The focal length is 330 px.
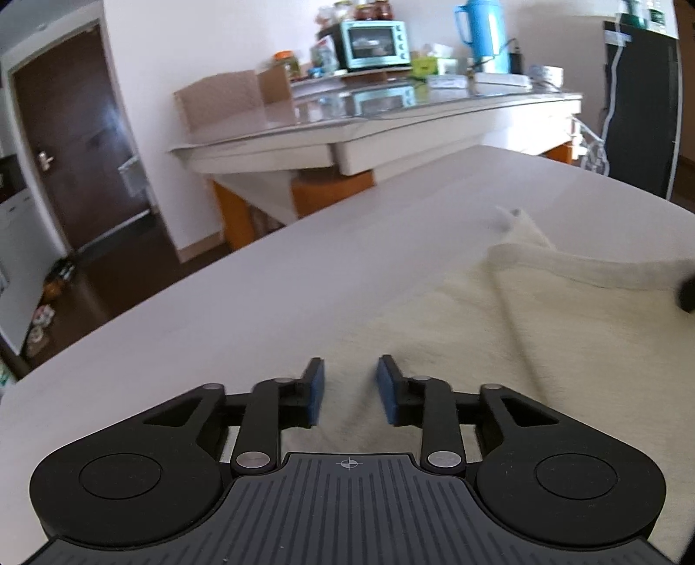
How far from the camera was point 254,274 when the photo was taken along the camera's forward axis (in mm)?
280

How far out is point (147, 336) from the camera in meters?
0.234

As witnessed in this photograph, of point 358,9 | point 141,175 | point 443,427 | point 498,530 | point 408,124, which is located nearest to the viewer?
point 498,530

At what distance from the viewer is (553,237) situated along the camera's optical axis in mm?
246

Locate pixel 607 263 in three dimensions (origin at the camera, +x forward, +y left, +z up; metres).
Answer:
(0.187, -0.196, 0.018)

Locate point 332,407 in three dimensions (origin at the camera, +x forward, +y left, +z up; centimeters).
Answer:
(15.9, 0.8, -6.2)

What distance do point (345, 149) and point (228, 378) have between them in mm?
272

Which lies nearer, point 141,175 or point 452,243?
point 452,243

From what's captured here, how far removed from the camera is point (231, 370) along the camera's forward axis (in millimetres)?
191

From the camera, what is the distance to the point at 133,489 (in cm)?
4.1

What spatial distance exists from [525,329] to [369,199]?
248 mm

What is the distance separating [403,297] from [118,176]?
3207mm

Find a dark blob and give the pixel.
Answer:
[686, 293]

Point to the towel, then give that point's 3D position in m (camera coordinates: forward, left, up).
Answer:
(500, 347), at (0.168, -0.086, -0.035)

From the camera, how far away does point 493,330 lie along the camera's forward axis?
0.178m

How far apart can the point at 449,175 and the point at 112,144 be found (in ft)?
10.286

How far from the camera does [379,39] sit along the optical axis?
146.1 centimetres

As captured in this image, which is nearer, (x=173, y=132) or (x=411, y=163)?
(x=411, y=163)

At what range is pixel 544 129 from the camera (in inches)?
24.14
